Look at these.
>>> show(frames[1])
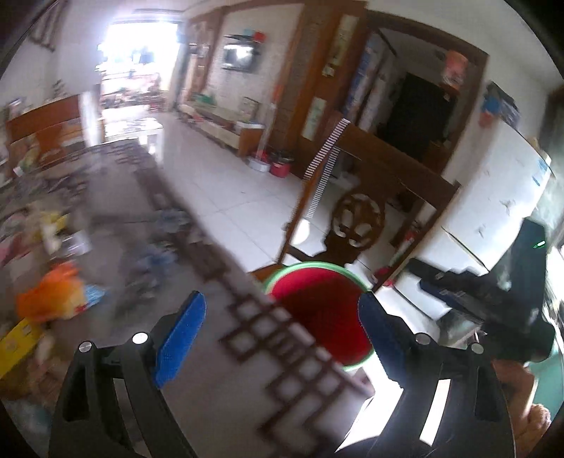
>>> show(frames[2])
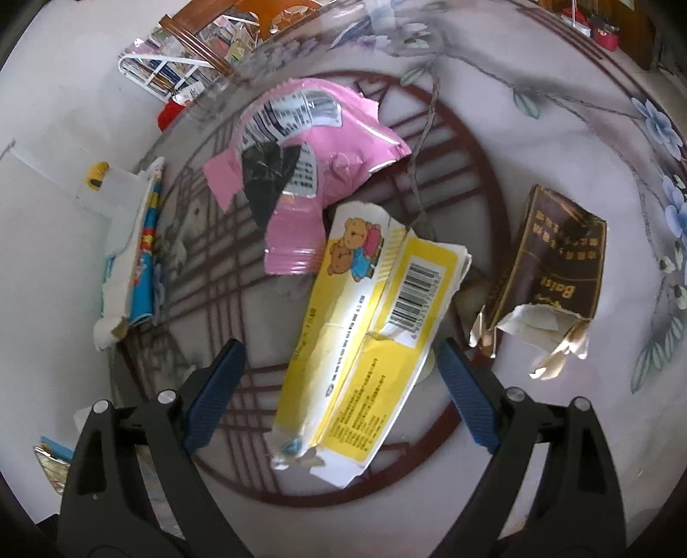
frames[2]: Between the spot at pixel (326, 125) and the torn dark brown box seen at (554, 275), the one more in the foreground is the torn dark brown box seen at (554, 275).
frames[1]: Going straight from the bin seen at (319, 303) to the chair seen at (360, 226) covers 26.2 cm.
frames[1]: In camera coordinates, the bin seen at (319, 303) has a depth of 50.7 cm.
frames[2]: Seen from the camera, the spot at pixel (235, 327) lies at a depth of 19.2 cm.
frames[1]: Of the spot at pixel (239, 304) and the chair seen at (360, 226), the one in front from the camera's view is the spot at pixel (239, 304).
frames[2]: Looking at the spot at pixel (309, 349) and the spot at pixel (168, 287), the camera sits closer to the spot at pixel (309, 349).
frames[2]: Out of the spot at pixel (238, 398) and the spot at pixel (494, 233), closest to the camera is the spot at pixel (494, 233).
